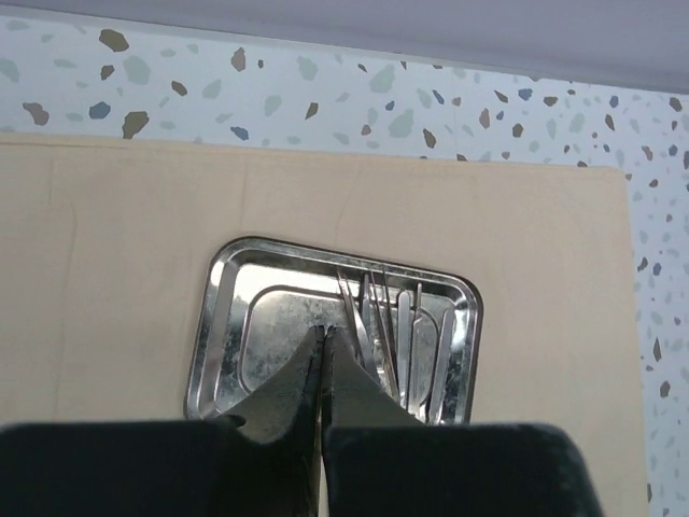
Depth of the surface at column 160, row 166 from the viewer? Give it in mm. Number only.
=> 324
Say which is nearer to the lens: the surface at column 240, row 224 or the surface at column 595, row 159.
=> surface at column 240, row 224
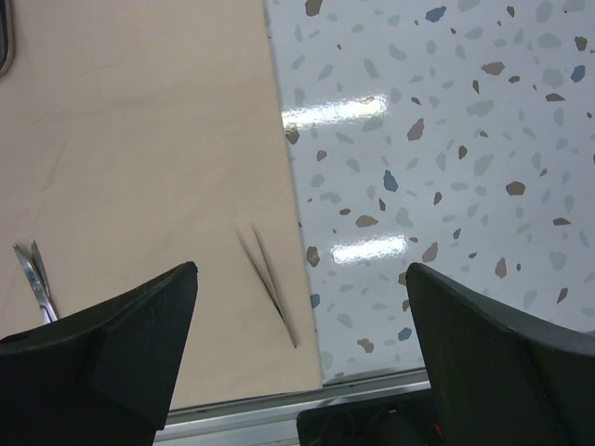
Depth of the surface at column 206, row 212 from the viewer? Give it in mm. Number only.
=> 345
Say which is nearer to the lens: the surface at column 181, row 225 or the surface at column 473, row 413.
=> surface at column 473, row 413
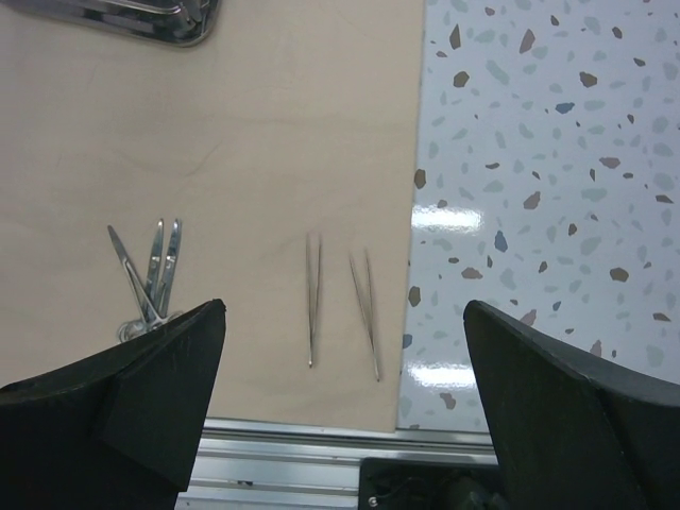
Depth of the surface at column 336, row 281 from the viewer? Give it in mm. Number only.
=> 419
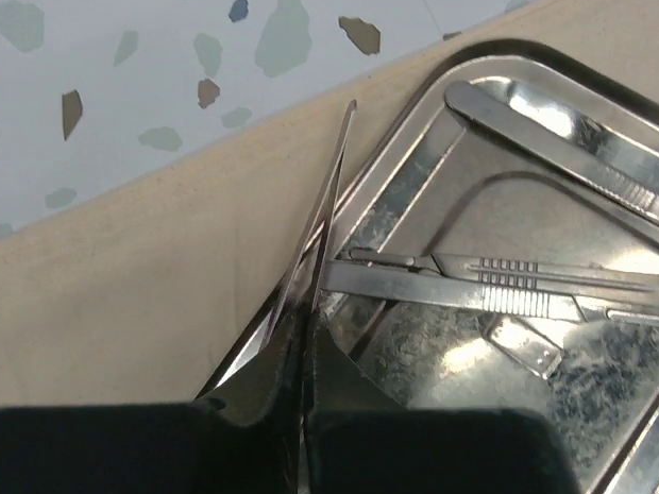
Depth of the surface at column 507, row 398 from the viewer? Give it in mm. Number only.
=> 147
